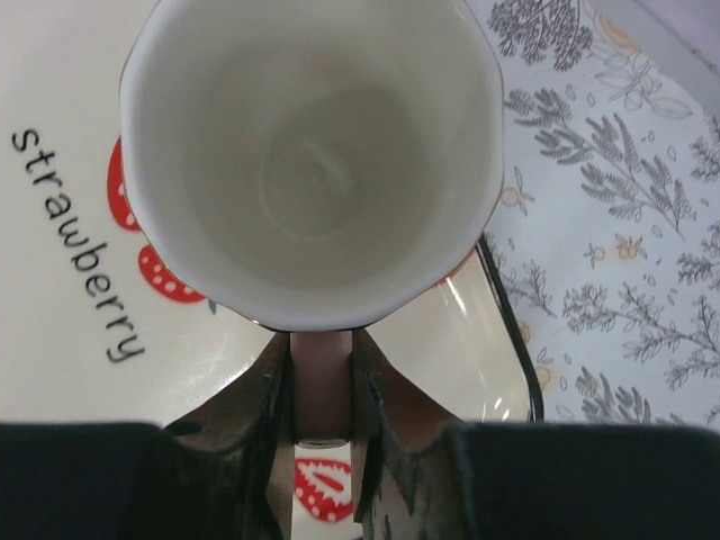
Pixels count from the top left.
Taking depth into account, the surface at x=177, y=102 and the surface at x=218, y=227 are 3.0 centimetres apart.
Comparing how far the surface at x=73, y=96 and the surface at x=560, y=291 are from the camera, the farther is the surface at x=560, y=291.
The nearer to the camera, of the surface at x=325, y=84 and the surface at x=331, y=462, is the surface at x=325, y=84.
